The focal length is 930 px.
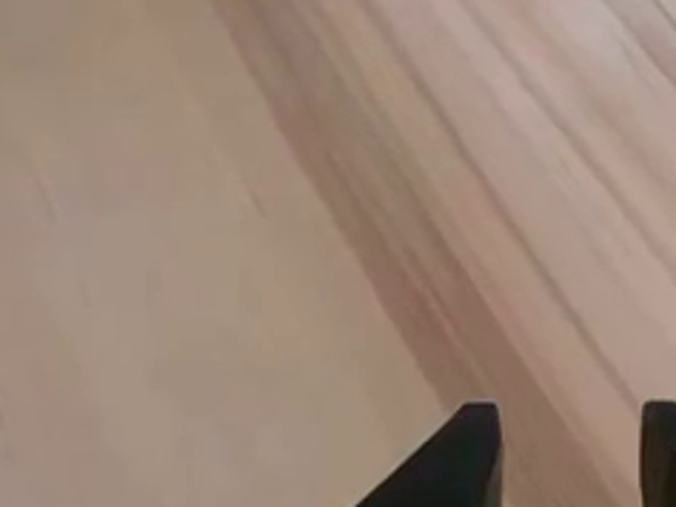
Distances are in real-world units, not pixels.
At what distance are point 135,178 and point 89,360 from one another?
56 mm

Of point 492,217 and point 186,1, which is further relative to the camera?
point 186,1

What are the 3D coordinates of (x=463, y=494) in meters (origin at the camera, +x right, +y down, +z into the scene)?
(0.011, 0.021, 0.080)

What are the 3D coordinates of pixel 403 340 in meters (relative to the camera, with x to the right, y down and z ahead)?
(0.018, 0.024, 0.251)

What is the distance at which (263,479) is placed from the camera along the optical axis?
225 millimetres

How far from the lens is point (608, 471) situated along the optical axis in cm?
23.9

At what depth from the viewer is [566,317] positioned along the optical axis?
26.3cm

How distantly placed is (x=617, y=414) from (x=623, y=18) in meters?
0.17

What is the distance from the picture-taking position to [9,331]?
0.774 feet

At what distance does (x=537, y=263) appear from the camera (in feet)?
0.89

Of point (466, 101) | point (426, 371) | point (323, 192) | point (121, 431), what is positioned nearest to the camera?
point (121, 431)

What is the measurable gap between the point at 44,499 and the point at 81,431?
0.057 feet

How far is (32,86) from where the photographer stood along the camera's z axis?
10.92 inches

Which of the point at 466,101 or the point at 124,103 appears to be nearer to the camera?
the point at 124,103

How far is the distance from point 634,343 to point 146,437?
0.14m

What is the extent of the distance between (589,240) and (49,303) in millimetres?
154

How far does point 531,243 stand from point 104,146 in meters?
0.12

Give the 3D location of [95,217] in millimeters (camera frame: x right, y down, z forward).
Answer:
(-62, -9, 257)

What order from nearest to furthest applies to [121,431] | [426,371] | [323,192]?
[121,431], [426,371], [323,192]

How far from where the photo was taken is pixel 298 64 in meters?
0.30

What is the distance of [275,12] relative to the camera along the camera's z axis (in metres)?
0.31

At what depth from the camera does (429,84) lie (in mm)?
304

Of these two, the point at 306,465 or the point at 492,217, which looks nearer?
the point at 306,465
